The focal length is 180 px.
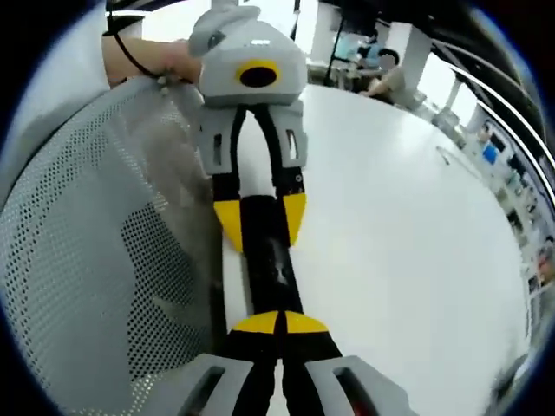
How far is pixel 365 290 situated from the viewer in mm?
152

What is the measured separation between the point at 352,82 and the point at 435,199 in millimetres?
2058

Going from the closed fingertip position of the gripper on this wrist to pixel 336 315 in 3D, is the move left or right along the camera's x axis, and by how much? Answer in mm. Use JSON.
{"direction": "right", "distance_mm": 39}

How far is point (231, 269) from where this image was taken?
0.496 ft

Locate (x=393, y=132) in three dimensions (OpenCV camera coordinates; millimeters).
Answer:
(322, -257, 395)

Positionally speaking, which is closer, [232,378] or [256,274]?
[232,378]

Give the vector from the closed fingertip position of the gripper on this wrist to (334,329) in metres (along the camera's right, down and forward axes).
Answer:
(0.036, 0.035, 0.004)

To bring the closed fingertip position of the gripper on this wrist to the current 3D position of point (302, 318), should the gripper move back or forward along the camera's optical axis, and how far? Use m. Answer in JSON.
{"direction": "back", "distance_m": 0.032}

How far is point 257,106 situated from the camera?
0.129 meters

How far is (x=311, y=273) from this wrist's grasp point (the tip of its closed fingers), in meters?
0.038

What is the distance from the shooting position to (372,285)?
0.156 metres

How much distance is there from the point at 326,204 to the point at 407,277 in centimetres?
12.8

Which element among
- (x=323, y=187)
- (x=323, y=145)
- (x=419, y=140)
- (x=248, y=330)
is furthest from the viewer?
(x=419, y=140)

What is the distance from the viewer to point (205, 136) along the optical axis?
0.125 m

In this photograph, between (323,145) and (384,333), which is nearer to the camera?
(384,333)

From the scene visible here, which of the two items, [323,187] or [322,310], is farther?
[323,187]

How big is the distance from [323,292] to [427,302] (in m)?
0.135

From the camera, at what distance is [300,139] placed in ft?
0.460

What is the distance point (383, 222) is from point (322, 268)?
0.352 feet

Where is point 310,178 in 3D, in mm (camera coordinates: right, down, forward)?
(41, -57, 230)

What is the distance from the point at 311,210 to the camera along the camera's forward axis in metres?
0.200

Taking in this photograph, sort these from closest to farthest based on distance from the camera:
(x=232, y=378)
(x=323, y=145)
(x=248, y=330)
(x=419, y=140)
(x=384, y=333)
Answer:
(x=232, y=378), (x=248, y=330), (x=384, y=333), (x=323, y=145), (x=419, y=140)

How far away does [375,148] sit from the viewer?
0.308 m

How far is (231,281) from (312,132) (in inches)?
11.49

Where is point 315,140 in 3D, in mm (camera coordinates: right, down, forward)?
(63, -142, 290)

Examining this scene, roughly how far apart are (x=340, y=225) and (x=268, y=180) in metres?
0.101

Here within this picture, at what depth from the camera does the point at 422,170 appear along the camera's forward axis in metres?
0.300
